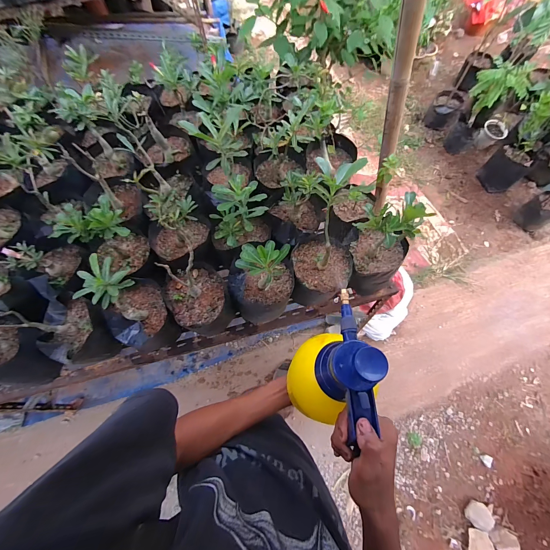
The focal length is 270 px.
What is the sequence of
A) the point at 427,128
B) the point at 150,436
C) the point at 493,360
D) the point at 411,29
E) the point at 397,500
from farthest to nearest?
the point at 427,128 > the point at 493,360 > the point at 397,500 > the point at 411,29 > the point at 150,436

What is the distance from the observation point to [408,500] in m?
1.27

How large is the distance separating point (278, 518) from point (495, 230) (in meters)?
2.12

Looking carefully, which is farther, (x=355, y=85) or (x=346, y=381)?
(x=355, y=85)

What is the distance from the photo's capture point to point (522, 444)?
136.1cm

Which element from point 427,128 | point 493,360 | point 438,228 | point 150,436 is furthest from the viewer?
point 427,128

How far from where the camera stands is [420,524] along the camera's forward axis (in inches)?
48.53

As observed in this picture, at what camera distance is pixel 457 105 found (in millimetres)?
1889

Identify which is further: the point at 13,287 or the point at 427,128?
the point at 427,128

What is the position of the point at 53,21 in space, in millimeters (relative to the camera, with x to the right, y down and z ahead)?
(-1525, -1746, 1876)

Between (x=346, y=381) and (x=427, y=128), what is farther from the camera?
(x=427, y=128)

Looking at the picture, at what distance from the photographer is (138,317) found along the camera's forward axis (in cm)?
77.0

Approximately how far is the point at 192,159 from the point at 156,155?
0.490ft

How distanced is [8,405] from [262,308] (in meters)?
0.98

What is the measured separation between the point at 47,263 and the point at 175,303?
36.2cm

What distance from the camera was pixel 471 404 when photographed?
1.42 metres

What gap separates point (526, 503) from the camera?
4.142 ft

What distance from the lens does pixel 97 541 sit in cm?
16.1

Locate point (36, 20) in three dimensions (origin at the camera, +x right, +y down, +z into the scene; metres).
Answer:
(-1.273, -1.359, 1.455)

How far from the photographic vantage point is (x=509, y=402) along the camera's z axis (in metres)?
1.43

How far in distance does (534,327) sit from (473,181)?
3.286ft

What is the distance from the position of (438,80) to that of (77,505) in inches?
118.37

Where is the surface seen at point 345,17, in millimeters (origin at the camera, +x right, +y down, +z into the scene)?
(292, -1066, 1127)
